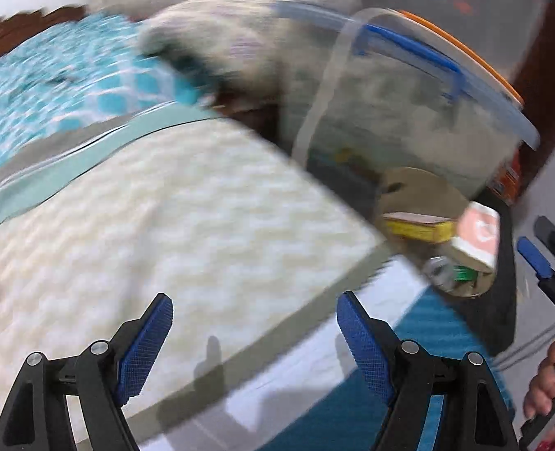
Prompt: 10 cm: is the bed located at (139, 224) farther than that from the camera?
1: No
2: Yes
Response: 2

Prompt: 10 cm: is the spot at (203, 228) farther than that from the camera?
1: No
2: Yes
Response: 2

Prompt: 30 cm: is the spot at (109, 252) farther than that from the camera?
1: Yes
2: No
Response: 2

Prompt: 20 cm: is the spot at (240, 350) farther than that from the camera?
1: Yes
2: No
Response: 2

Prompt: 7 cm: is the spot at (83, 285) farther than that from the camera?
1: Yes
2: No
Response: 1

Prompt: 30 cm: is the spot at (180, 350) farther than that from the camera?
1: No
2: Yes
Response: 1

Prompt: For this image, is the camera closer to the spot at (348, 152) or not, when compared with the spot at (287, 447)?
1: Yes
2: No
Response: 2

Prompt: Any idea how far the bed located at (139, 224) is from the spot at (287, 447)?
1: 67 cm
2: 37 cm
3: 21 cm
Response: 3

